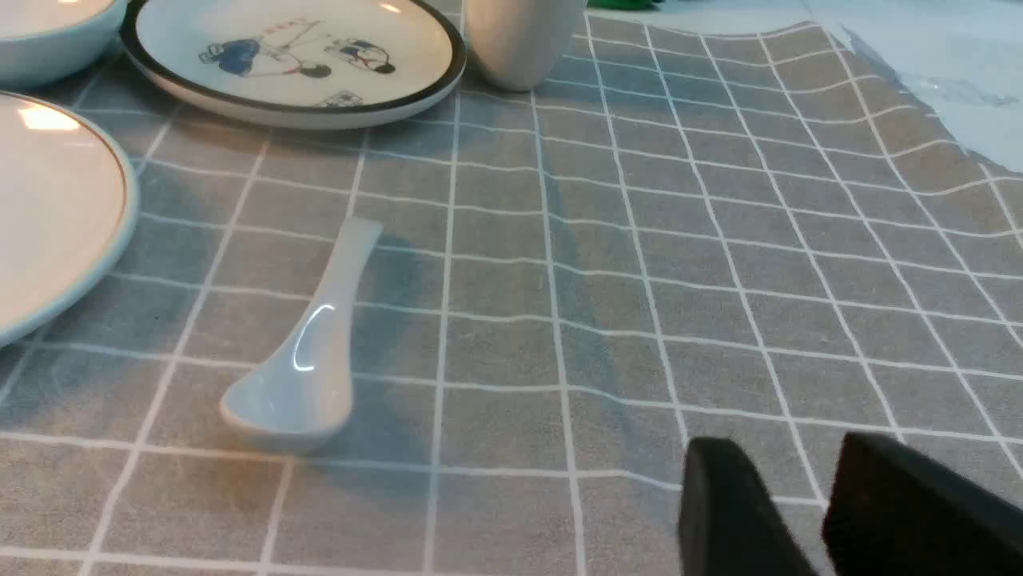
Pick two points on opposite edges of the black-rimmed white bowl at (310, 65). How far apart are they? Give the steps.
Real span ≈ 17.4 cm
Edge pixels: (135, 64), (464, 64)
Span in the image = 464 − 135 = 329 px
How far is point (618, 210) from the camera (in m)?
0.393
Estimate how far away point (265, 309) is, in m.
0.295
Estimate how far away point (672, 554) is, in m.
0.247
